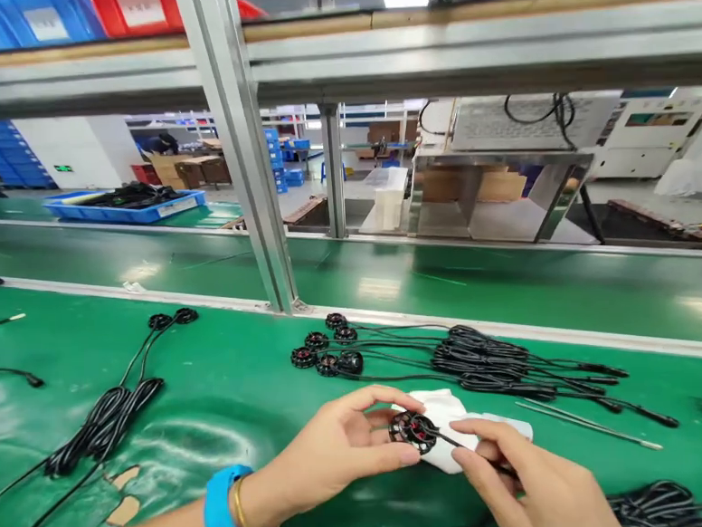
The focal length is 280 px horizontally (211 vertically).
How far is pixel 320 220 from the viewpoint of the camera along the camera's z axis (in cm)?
142.5

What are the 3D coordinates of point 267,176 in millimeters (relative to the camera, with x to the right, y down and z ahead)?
(-112, -154, 380)

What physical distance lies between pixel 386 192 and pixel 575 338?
2.250ft

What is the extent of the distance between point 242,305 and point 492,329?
46.7cm

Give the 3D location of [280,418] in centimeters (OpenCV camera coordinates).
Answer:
(-8.7, 25.1, 34.1)

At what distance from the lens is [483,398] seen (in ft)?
1.18

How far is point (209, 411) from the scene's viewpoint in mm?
351

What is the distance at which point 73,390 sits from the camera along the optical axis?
38.8 centimetres

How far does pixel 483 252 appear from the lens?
0.80 m

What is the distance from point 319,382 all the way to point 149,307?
0.45m

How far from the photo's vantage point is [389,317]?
20.69 inches

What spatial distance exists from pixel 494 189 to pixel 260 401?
1.33 metres

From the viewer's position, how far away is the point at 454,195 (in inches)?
50.64

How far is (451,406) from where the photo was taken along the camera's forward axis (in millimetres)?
338

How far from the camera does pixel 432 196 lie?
127.5cm

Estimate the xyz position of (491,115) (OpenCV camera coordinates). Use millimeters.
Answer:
(335, -468, 698)
